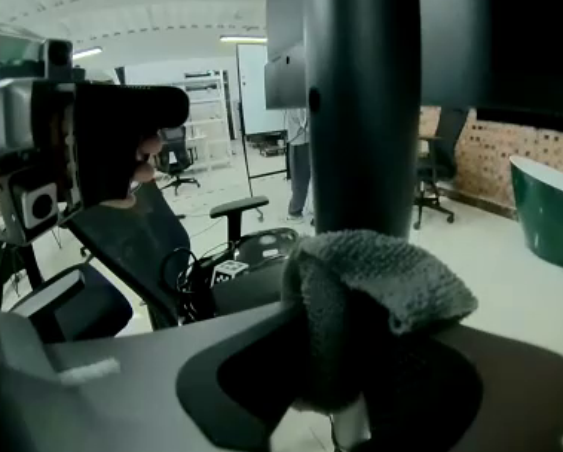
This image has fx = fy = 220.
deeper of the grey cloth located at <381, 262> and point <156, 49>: point <156, 49>
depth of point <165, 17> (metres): 2.74
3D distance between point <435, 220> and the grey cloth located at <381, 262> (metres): 2.25
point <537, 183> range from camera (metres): 0.87
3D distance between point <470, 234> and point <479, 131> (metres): 1.09
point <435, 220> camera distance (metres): 1.82
